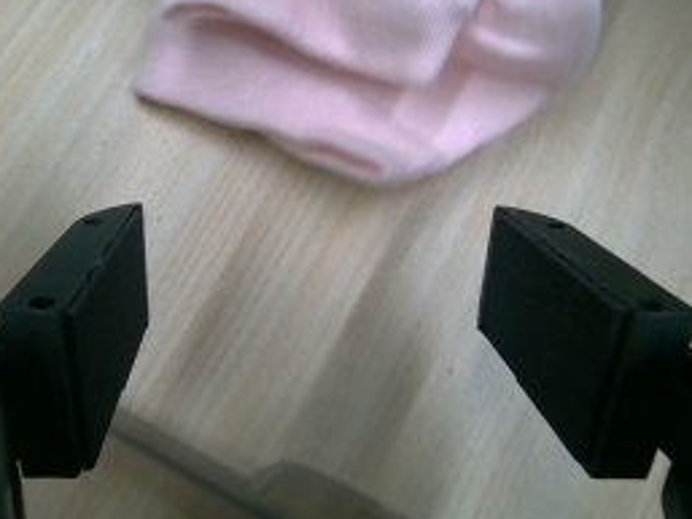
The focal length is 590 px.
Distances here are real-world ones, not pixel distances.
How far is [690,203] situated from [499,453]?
0.242 feet

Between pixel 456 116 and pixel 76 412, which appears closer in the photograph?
pixel 76 412

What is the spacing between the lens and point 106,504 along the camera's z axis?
0.113 m

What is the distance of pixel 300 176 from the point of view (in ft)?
0.435

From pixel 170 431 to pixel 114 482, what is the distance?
0.015 meters

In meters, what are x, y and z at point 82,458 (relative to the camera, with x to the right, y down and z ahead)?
(-0.033, 0.025, 0.071)

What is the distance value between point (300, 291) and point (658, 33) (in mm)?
111

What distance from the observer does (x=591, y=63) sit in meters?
0.148

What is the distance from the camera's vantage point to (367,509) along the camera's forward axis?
120 millimetres

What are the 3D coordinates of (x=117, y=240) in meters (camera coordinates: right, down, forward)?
(-0.034, -0.003, 0.083)

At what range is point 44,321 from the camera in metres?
0.065

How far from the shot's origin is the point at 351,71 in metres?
0.138

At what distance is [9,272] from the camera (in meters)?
0.119

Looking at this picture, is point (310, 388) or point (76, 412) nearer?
point (76, 412)

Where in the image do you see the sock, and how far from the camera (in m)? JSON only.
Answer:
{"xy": [386, 52], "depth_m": 0.137}

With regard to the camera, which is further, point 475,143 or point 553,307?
point 475,143

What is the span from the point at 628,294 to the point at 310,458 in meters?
0.071

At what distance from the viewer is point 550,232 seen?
0.091m
